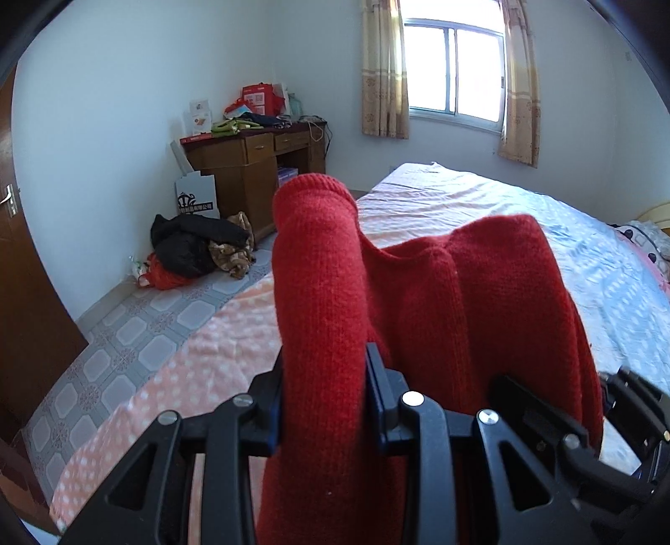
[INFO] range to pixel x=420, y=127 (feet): 5.5
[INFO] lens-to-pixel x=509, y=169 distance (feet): 5.0
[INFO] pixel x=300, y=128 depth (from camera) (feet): 5.4
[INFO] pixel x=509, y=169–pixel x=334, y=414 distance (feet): 7.4
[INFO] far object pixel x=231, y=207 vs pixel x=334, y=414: pixel x=231, y=207
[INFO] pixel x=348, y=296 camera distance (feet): 0.4
